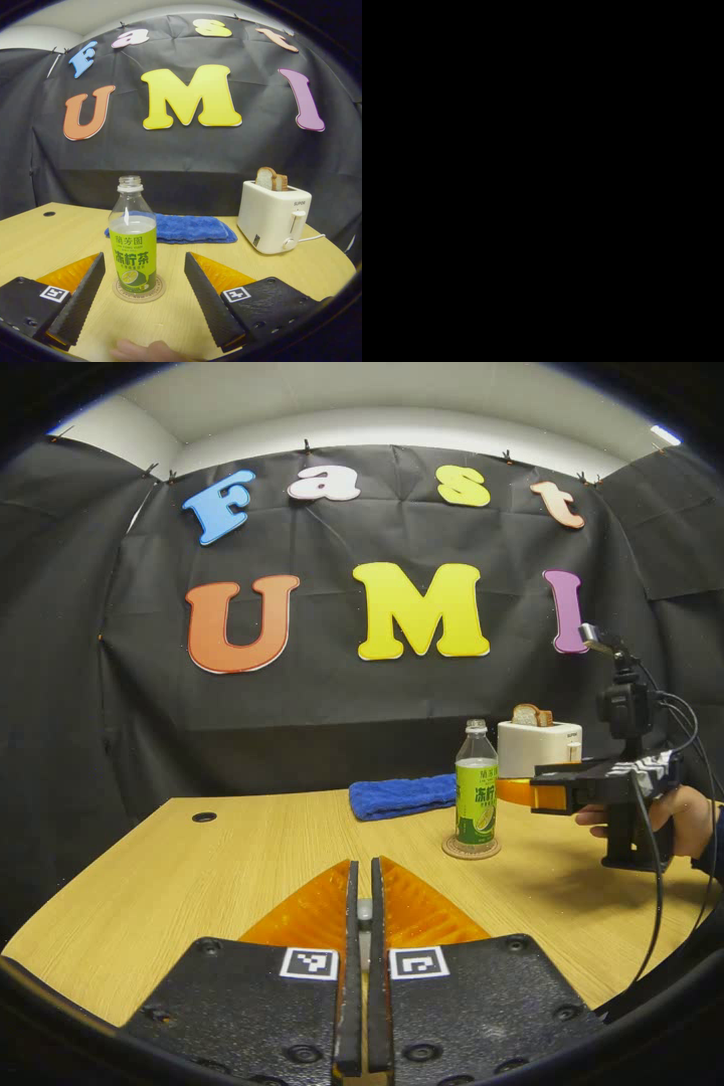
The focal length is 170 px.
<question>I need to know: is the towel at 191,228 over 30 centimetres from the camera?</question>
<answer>yes</answer>
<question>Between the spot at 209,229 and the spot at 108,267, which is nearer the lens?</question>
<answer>spot at 108,267</answer>
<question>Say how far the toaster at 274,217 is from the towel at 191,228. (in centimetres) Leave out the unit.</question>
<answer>22.1</answer>
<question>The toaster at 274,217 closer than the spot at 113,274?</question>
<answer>no</answer>
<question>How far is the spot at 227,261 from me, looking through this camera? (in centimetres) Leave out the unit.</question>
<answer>29.7</answer>
